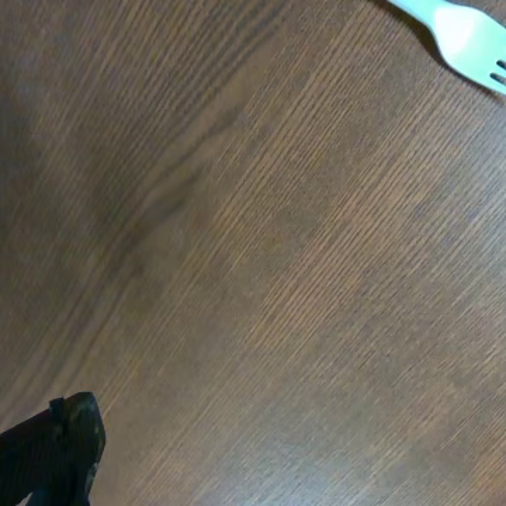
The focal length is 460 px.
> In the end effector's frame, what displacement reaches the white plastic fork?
69 mm right, 71 mm up and 152 mm forward
